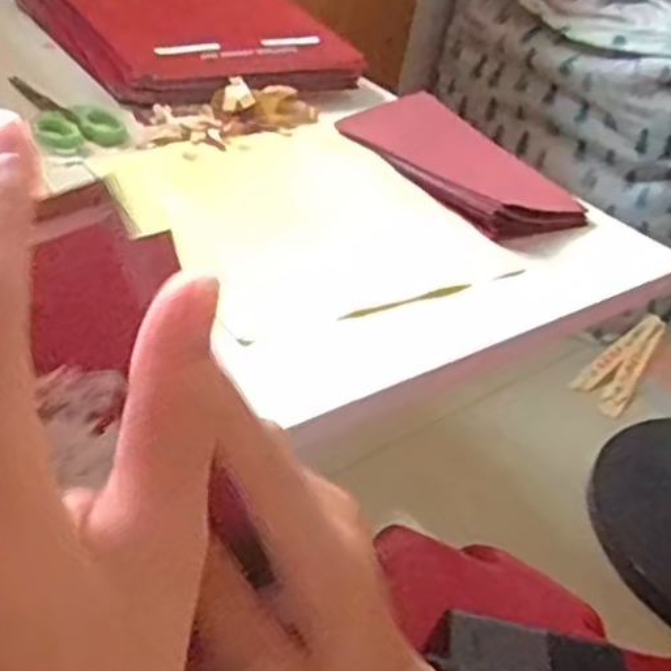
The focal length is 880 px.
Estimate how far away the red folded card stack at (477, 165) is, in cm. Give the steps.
Opposite edges: (337, 123), (586, 222)
Real span ≈ 19.8 cm
Apparent span = √((586 − 337)² + (222 − 123)²) = 268 px
Distance from the camera = focal length × real span / apparent span = 880 × 19.8 / 268 = 65.0 cm
